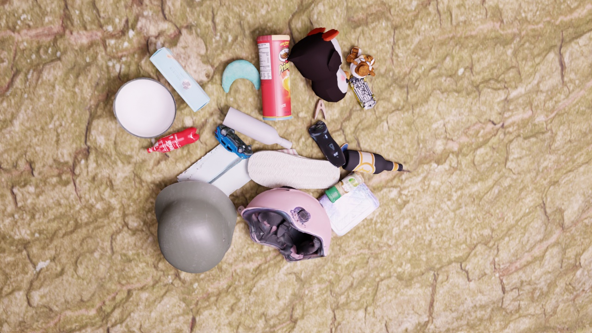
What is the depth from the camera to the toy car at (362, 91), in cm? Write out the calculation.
Opposite edges: (354, 76), (370, 108)
Actual span across the line of sight: about 10.1 cm
Apparent span = sqrt((370 - 354)^2 + (108 - 76)^2) = 36 px
Focal length: about 420 px
Distance from the camera = focal length * actual span / apparent span = 420 * 10.1 / 36 = 117.8 cm
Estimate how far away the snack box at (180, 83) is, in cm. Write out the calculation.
Opposite edges: (156, 51), (203, 106)
Actual span across the line of sight: about 18.8 cm
Apparent span = sqrt((203 - 156)^2 + (106 - 51)^2) = 72 px
Distance from the camera = focal length * actual span / apparent span = 420 * 18.8 / 72 = 109.7 cm
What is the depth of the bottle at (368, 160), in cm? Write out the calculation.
Opposite edges: (345, 159), (402, 166)
Actual span across the line of sight: about 16.6 cm
Apparent span = sqrt((402 - 345)^2 + (166 - 159)^2) = 57 px
Distance from the camera = focal length * actual span / apparent span = 420 * 16.6 / 57 = 122.3 cm
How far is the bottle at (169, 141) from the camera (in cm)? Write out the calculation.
Opposite edges: (147, 151), (196, 133)
Actual span across the line of sight: about 14.2 cm
Apparent span = sqrt((196 - 147)^2 + (151 - 133)^2) = 52 px
Distance from the camera = focal length * actual span / apparent span = 420 * 14.2 / 52 = 114.7 cm
